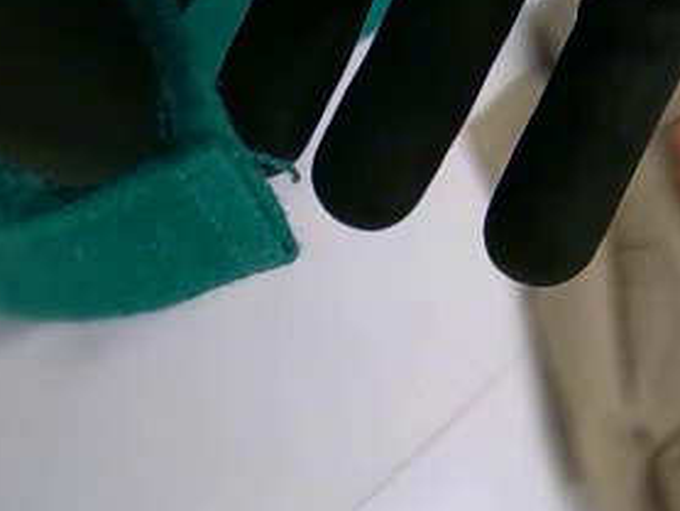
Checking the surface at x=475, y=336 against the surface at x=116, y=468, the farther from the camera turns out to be the surface at x=475, y=336.
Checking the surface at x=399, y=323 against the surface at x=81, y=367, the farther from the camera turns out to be the surface at x=399, y=323.
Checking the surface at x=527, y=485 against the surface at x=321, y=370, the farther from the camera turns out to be the surface at x=527, y=485.
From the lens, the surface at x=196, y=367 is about 26.1cm away.
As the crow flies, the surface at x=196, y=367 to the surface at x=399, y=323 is 8.4cm.
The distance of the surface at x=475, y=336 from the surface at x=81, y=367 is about 16.0cm.
